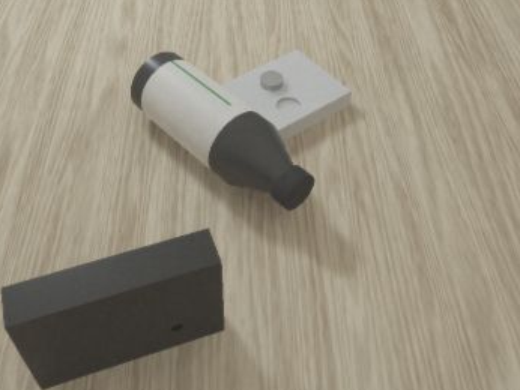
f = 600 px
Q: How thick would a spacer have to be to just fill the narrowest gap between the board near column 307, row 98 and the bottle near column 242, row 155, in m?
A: 0.007
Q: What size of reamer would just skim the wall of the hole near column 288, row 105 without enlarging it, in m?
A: 0.021
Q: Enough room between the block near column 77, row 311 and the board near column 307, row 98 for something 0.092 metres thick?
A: yep
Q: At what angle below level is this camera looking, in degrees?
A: 51
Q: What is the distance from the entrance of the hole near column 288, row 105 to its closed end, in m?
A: 0.004
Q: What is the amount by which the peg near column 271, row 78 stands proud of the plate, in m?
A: 0.006
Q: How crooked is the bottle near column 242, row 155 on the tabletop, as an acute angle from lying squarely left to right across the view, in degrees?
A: 46
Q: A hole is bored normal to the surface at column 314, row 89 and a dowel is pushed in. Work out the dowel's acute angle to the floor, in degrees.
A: 90
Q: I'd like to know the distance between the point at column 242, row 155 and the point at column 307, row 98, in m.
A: 0.111
